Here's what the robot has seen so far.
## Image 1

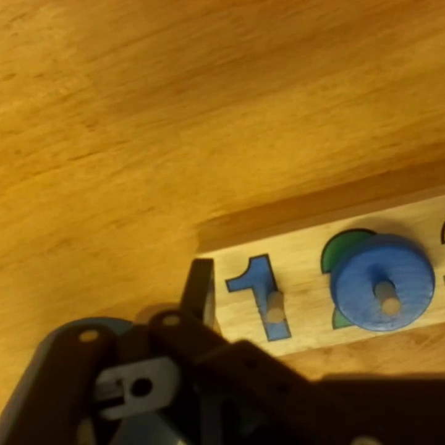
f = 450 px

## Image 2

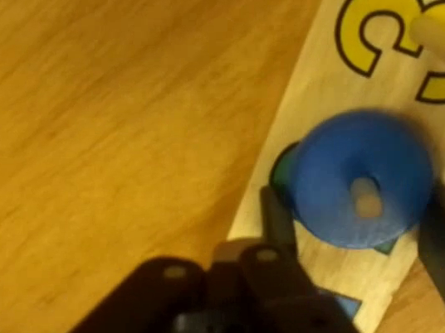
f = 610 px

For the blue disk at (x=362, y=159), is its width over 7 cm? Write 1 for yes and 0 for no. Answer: 0
